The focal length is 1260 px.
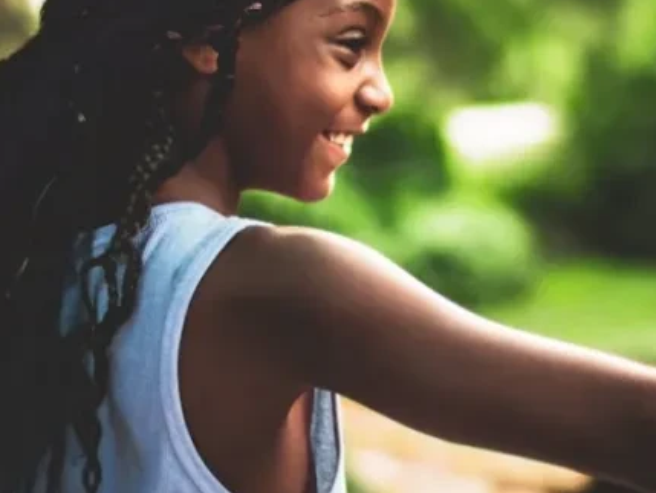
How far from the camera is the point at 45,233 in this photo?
4.06ft

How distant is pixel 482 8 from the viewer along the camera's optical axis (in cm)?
587

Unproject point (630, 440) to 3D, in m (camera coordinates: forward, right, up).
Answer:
(0.97, 0.24, -0.15)

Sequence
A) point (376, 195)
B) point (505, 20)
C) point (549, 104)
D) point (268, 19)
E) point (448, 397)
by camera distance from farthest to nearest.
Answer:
point (549, 104)
point (376, 195)
point (505, 20)
point (268, 19)
point (448, 397)

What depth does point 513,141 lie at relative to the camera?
1445cm

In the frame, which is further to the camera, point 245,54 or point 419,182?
point 419,182

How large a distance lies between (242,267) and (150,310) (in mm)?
112

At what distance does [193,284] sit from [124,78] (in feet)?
0.81

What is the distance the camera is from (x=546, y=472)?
600 centimetres

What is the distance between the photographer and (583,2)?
6145mm

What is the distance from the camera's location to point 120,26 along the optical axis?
4.01 feet

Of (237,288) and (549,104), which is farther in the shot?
(549,104)

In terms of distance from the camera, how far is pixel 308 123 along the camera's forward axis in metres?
1.25

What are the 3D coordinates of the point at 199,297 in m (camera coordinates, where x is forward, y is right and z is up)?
(1.10, -0.11, -0.04)

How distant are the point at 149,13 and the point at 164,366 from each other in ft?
1.13

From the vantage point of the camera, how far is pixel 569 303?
34.8 ft

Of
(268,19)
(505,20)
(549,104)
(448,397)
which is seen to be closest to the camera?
(448,397)

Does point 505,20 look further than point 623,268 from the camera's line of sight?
No

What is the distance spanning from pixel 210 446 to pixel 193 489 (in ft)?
0.13

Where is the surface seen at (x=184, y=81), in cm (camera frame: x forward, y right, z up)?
(124, -14, 16)

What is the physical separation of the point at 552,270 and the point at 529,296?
1.63 meters

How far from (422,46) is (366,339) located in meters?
5.01

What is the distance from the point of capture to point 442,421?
103cm
